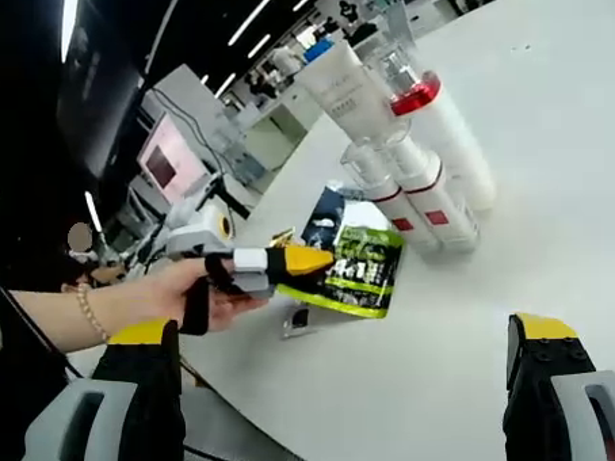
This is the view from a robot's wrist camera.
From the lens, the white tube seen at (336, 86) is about 0.209 meters away.
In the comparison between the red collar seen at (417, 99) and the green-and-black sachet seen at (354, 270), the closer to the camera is the red collar.
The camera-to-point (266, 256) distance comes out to 0.279 meters.
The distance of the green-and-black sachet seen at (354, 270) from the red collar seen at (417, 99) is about 0.169 meters.
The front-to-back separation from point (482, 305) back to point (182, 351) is 0.332 meters.
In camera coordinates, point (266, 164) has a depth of 3.897 meters.
